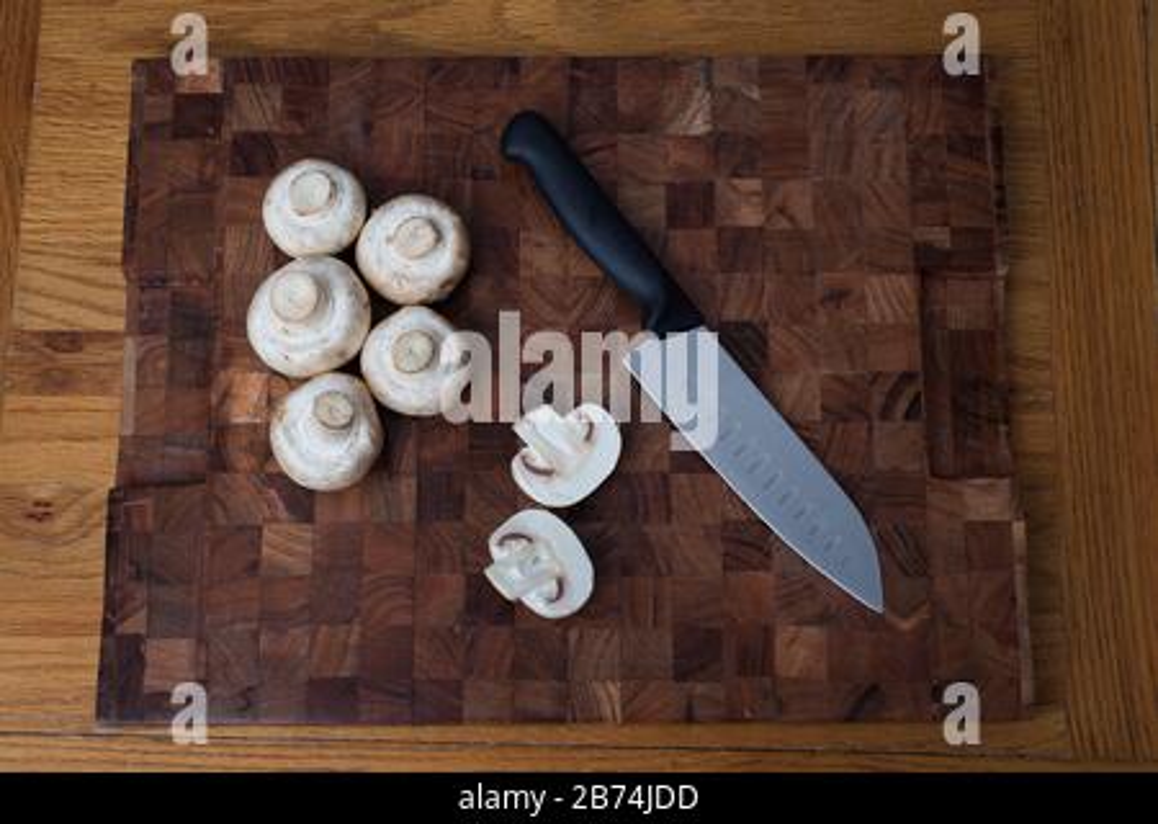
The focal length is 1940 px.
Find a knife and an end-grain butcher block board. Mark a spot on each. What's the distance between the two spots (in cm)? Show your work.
Knife: pixel (739, 400), depth ≈ 94.7 cm
End-grain butcher block board: pixel (670, 544), depth ≈ 94.4 cm
Gap across the image ≈ 7.8 cm
Depth gap = 94.7 − 94.4 = 0.3 cm
Total distance = √(gap across the image² + depth gap²) = √(7.8² + 0.3²) = 7.8 cm
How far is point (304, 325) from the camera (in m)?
0.921
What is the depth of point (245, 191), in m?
0.979
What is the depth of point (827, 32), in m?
1.024
